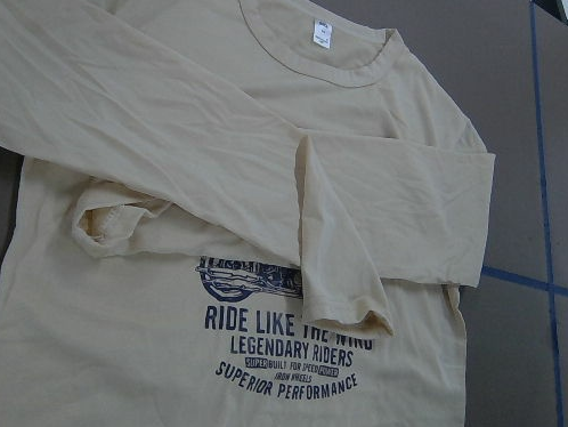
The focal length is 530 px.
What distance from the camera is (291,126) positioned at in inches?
17.98

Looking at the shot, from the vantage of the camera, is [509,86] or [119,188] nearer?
[119,188]

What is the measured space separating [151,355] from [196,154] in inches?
5.89

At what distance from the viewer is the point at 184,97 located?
0.404 m

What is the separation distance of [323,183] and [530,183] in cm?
32.2

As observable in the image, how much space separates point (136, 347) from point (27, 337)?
0.219ft

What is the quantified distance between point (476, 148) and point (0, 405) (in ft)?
1.690

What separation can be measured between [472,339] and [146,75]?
0.392 meters

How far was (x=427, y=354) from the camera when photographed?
48.7 cm

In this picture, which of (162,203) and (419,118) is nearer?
(162,203)

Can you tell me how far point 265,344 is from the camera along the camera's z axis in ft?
1.300

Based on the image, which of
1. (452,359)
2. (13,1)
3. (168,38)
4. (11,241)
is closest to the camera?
(11,241)

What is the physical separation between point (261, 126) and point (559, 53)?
0.539m

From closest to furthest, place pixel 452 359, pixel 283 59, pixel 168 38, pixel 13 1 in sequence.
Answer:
pixel 13 1 < pixel 168 38 < pixel 283 59 < pixel 452 359

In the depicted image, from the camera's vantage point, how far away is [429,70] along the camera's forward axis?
0.585 m

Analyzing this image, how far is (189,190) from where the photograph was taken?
0.387m

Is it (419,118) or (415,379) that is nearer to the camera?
(415,379)

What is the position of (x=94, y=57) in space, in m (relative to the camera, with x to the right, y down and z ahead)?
(-0.134, -0.110, 0.370)

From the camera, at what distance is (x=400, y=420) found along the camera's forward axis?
453 millimetres

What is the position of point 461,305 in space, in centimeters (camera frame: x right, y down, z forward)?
(17.5, 9.1, 53.3)

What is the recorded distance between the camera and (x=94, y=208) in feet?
1.106

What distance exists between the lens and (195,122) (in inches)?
15.96

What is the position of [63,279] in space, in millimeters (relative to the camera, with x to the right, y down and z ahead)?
(-138, 41, 328)
